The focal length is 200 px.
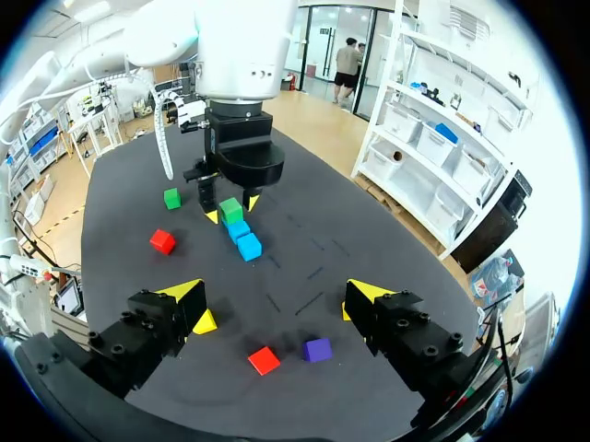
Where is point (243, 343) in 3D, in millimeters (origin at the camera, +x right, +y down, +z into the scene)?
(-54, 180, 226)

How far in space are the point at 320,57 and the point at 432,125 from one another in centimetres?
286.9

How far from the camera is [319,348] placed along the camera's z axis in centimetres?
20.4

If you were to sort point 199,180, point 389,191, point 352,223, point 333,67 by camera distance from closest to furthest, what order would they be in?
point 199,180, point 352,223, point 389,191, point 333,67

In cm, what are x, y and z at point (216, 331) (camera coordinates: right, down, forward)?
(-9.5, 16.8, 23.1)

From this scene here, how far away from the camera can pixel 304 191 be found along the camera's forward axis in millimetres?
441

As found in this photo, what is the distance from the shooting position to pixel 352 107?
292.0 cm

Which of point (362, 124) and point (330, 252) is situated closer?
point (330, 252)

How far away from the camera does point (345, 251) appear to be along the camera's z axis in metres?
0.344

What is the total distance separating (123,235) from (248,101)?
367 millimetres

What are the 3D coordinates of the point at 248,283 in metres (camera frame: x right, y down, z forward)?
(-0.054, 0.107, 0.289)

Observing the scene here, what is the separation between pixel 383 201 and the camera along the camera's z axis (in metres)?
1.526

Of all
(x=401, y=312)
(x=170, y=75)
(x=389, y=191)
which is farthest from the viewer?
(x=170, y=75)

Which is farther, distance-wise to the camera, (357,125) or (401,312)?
(357,125)

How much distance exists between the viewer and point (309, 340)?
236 mm

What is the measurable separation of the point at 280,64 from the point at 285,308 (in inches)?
12.24

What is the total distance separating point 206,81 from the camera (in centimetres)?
14.3

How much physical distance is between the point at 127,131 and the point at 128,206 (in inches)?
126.24

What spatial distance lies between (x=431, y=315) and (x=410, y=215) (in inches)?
58.49

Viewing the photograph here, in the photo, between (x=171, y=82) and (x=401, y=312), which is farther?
(x=171, y=82)

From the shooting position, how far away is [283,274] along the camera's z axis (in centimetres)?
30.5

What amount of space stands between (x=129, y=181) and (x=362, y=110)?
3.511 m

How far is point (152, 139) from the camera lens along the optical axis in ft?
1.854
